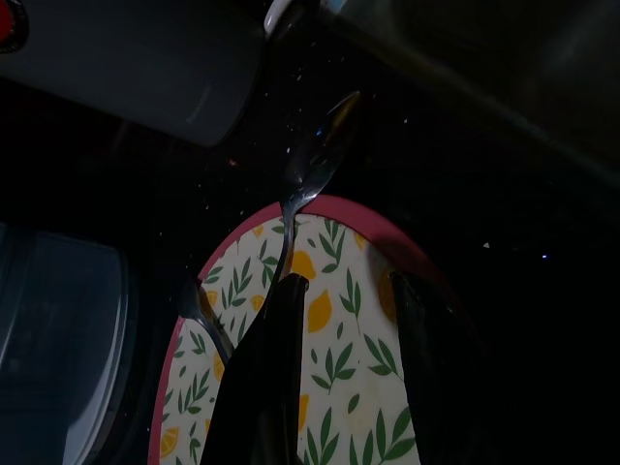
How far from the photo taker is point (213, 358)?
21.9 cm

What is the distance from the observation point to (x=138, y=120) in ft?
0.917

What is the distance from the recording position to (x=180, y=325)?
0.792 feet

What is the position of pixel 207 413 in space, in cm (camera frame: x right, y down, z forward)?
(-5.6, 9.8, 21.2)

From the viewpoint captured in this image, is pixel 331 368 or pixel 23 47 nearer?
pixel 331 368

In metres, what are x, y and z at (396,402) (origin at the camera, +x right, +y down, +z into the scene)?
(0.028, 0.056, 0.129)

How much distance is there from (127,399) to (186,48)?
278 mm

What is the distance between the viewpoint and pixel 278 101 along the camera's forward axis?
0.260m

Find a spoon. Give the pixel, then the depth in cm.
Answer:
(310, 174), 18.4 cm

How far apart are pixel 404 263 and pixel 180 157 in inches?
11.96

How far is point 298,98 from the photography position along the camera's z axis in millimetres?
242

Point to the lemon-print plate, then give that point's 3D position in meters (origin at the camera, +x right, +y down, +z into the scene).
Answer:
[339, 359], at (0.011, 0.049, 0.152)

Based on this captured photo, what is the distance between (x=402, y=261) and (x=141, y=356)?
290 millimetres

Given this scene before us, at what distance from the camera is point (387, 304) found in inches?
5.42

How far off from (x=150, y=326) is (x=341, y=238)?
238 mm

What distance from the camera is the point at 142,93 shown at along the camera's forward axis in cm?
25.5

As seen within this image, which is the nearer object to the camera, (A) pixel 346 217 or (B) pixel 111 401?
(A) pixel 346 217

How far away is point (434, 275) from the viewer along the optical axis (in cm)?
11.0

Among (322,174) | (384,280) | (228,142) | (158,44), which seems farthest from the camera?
(228,142)
